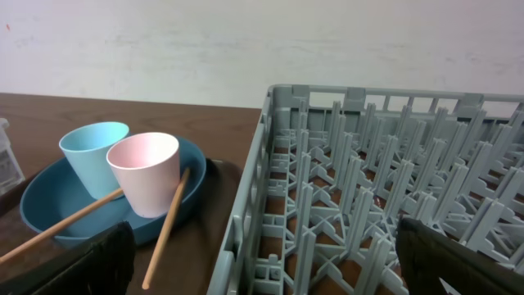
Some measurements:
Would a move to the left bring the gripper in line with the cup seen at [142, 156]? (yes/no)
yes
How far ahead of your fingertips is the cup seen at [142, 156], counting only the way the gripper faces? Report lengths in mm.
about 219 millimetres
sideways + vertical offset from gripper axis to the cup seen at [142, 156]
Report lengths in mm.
left by 146 millimetres and down by 77 millimetres
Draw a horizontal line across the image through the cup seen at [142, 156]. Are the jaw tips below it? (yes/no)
yes
